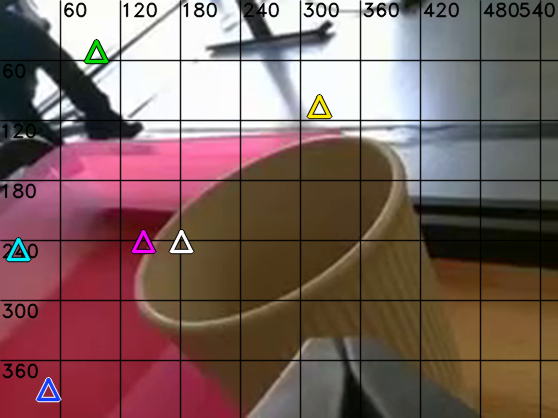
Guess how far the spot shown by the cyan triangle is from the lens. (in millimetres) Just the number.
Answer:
496
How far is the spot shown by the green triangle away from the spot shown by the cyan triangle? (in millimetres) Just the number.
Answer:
3584
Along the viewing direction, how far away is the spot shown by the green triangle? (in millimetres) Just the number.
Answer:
3918
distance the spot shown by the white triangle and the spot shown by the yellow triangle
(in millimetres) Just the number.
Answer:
2539
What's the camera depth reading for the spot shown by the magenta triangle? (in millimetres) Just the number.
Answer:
505
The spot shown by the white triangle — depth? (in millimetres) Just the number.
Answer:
253
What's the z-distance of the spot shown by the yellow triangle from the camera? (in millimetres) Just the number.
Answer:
2761
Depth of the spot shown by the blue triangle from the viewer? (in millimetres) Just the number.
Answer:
420
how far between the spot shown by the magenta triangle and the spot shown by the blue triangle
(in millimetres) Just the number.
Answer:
118
